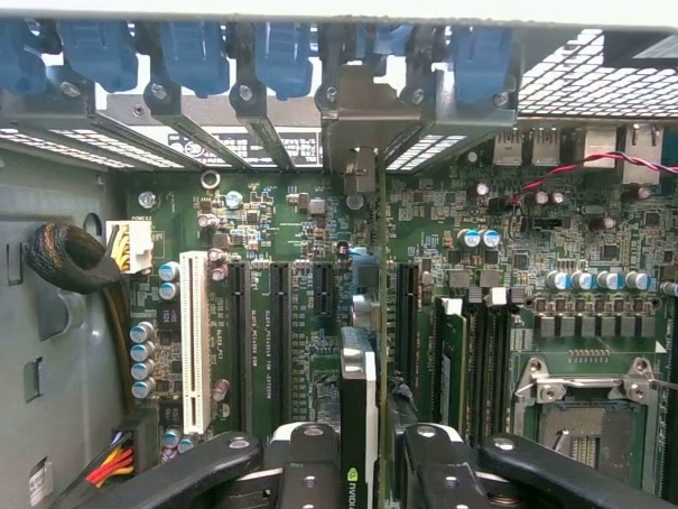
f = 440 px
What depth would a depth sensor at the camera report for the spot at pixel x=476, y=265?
21.9 cm
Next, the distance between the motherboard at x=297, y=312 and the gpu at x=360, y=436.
9.5 cm
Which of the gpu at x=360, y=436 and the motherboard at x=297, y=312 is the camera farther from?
The motherboard
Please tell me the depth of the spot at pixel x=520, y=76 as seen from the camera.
10.8 cm
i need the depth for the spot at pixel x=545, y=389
21.8 cm
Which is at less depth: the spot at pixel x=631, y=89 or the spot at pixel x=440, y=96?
The spot at pixel x=440, y=96
